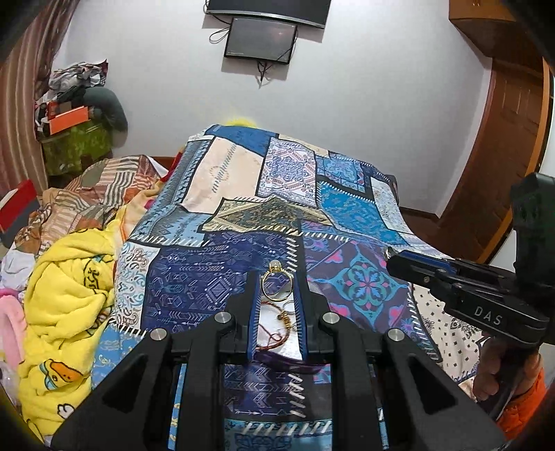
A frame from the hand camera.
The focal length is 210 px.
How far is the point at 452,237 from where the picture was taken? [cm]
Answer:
around 157.7 cm
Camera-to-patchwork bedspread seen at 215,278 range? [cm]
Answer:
around 24.5 cm
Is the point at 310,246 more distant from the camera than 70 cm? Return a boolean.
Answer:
false
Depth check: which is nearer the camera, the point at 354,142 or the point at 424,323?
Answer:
the point at 424,323
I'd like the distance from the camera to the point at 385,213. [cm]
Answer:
around 65.4 cm
